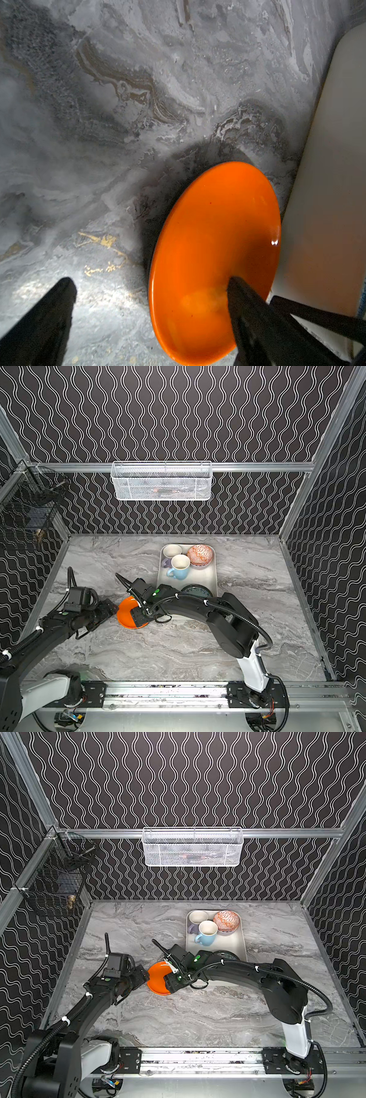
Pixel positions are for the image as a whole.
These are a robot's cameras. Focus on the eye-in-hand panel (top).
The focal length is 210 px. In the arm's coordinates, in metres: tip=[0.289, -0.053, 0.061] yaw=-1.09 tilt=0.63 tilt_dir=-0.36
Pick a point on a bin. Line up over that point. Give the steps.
Bin: at (339, 190)
Spot straight below the gripper: (112, 246)
Gap right in the picture: about 0.208 m
Gap up in the picture: about 0.027 m
Picture right, in the arm's axes = (cos(yaw), sin(yaw)) = (cos(-1.09), sin(-1.09)) = (0.462, -0.887)
Picture up, in the arm's axes = (-sin(yaw), cos(yaw)) = (0.887, 0.462)
Move = gap right * picture right + gap up * picture up = 0.208 * (0.462, -0.887) + 0.027 * (0.887, 0.462) = (0.120, -0.172) m
Goal = tip + move = (0.289, -0.053) + (0.120, -0.172) = (0.409, -0.225) m
Length of the move = sqrt(0.120^2 + (-0.172)^2) = 0.210 m
Lined up before moving (within 0.02 m)? 0.210 >= 0.02, so no
